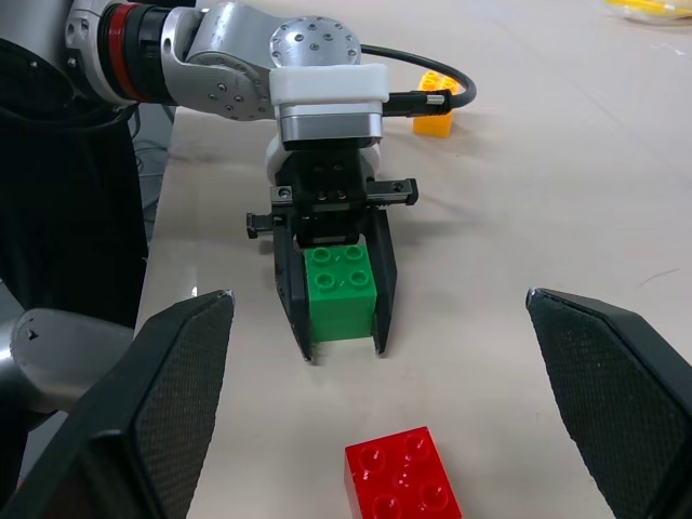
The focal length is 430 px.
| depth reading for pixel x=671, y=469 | 6 cm |
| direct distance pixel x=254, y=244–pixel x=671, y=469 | 22 cm |
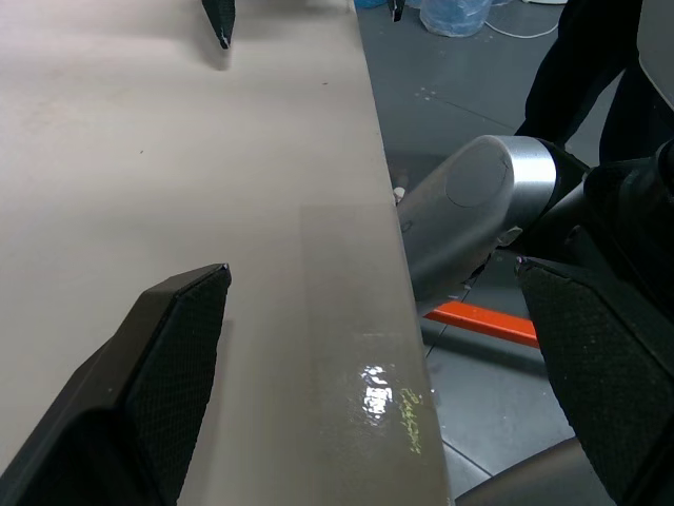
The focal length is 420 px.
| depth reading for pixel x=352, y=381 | 11 cm |
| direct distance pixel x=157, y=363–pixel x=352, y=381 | 6 cm |
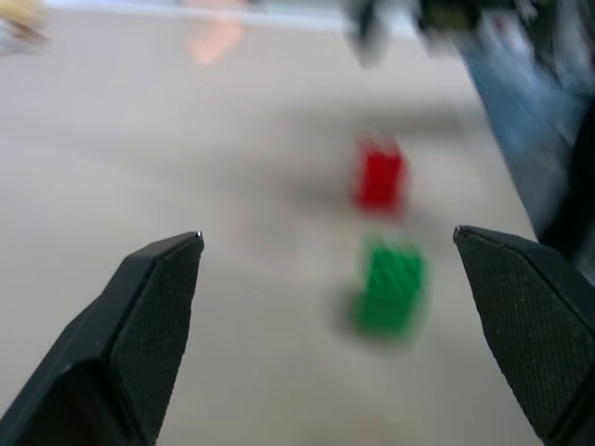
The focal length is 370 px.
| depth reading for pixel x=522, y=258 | 7 cm |
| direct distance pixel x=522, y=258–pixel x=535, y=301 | 1 cm |
